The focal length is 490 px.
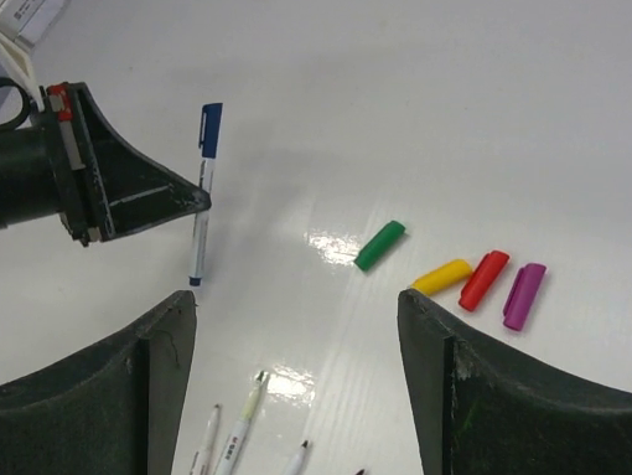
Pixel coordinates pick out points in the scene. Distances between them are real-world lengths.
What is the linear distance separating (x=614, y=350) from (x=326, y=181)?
225 millimetres

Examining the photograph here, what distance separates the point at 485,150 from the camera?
0.35 m

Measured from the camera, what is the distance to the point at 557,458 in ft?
0.19

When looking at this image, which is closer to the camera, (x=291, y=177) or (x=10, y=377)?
(x=291, y=177)

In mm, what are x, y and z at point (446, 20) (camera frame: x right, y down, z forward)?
(109, -182, 413)

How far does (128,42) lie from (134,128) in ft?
0.50

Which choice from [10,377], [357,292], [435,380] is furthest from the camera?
[10,377]

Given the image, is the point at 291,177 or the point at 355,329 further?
the point at 291,177

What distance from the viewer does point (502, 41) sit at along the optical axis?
15.05 inches

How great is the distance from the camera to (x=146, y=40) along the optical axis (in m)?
0.59

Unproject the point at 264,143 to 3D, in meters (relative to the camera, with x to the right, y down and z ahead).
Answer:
(-0.046, -0.084, 0.436)

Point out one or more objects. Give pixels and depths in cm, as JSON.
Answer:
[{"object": "small white connector box", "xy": [24, 3], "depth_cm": 25.7}]

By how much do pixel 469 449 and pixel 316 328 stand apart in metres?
0.26

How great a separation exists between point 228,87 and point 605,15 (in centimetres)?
32.4

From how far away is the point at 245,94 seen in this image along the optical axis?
47.3 cm

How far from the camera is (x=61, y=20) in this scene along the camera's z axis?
2.309 feet

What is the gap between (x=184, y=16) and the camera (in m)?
0.57

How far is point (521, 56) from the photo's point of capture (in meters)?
0.37
